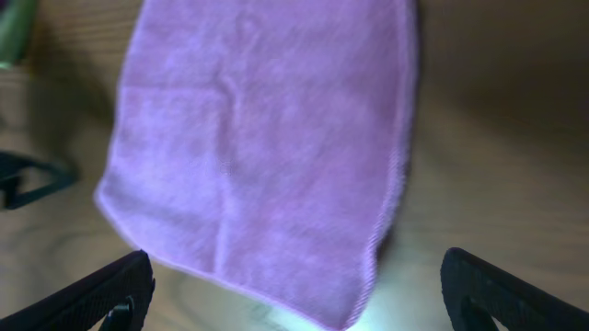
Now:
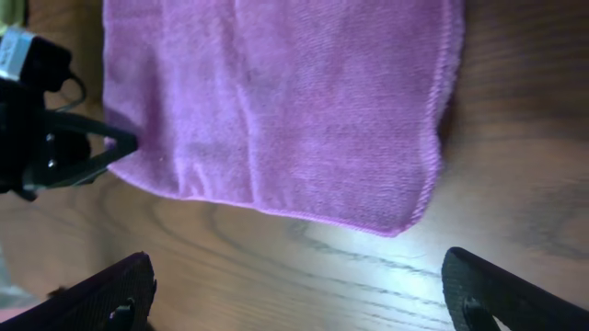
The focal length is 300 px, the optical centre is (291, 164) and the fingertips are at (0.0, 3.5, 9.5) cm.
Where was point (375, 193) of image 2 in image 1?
[324, 288]
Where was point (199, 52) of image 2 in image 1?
[193, 131]
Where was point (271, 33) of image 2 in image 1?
[262, 137]
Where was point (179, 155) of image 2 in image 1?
[151, 214]
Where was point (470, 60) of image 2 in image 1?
[409, 203]
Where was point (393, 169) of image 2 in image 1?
[341, 272]
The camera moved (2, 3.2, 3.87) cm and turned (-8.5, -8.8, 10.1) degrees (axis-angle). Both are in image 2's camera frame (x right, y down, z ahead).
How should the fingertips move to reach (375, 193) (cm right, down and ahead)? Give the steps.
Match in image 1: (324, 288)
Lens distortion: small
With the camera's turn undone = (324, 288) rotated by (8.5, 8.8, -10.1) degrees = (386, 230)
Parallax in y = 230 - 193 = 37 px
Pixels from centre = 230 - 164 = 66 px
Depth = (focal length · move down - pixels from centre · move ahead) / parallax = (300 · 3.2 - 66 · 3.87) / 37 = (960 - 255.42) / 37 = 704.58 / 37 = 19.0 cm
Right of the camera = (x - centre x) · depth / focal length = (375 - 291) · 19.0 / 300 = 5.3 cm
Down from the camera = (y - centre y) · depth / focal length = (193 - 164) · 19.0 / 300 = 1.8 cm
Offset = (right, down, depth) - fingertips = (5.3, 1.8, 19.0) - (0.0, 3.5, 9.5) = (5.3, -1.7, 9.5) cm
Between the fingers? no
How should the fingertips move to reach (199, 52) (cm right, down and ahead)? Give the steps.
Match in image 1: (193, 131)
Lens distortion: small
With the camera's turn undone = (193, 131) rotated by (8.5, 8.8, -10.1) degrees = (232, 101)
Parallax in y = 101 - 52 = 49 px
Pixels from centre = 101 - 164 = -63 px
Depth = (focal length · move down - pixels from centre · move ahead) / parallax = (300 · 3.2 - (-63) · 3.87) / 49 = (960 - (-243.81)) / 49 = 1203.81 / 49 = 24.6 cm
Right of the camera = (x - centre x) · depth / focal length = (199 - 291) · 24.6 / 300 = -7.5 cm
Down from the camera = (y - centre y) · depth / focal length = (52 - 164) · 24.6 / 300 = -9.2 cm
Offset = (right, down, depth) - fingertips = (-7.5, -9.2, 24.6) - (0.0, 3.5, 9.5) = (-7.5, -12.7, 15.1) cm
Between the fingers? no
